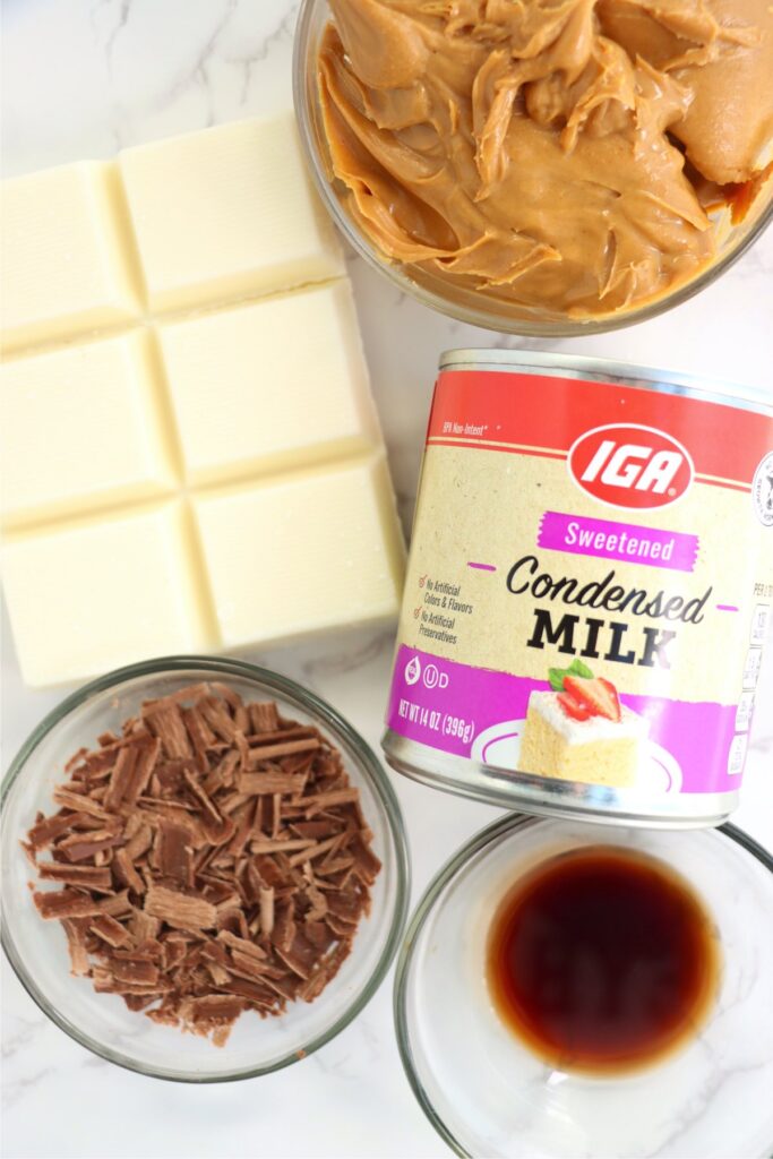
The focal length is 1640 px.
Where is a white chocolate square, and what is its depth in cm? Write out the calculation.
Position in the image: (226, 213)
Endpoints: (129, 202), (333, 230)
Apparent size = sqrt((333 - 129)^2 + (230 - 202)^2) = 206 px
Physical size ≈ 4.5 cm
Depth = focal length * physical size / apparent size = 1640 * 4.5 / 206 = 35.8 cm
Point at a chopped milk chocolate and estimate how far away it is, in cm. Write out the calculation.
Position in the image: (207, 860)
Endpoints: (197, 1030), (214, 683)
Apparent size = sqrt((214 - 197)^2 + (1030 - 683)^2) = 347 px
Physical size ≈ 7.6 cm
Depth = focal length * physical size / apparent size = 1640 * 7.6 / 347 = 35.9 cm
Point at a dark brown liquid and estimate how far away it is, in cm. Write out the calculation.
Position in the image: (602, 961)
Endpoints: (489, 950), (716, 972)
Apparent size = sqrt((716 - 489)^2 + (972 - 950)^2) = 228 px
Physical size ≈ 5.1 cm
Depth = focal length * physical size / apparent size = 1640 * 5.1 / 228 = 36.7 cm
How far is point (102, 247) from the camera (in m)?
0.36
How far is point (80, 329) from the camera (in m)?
0.37
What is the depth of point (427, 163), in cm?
32.6
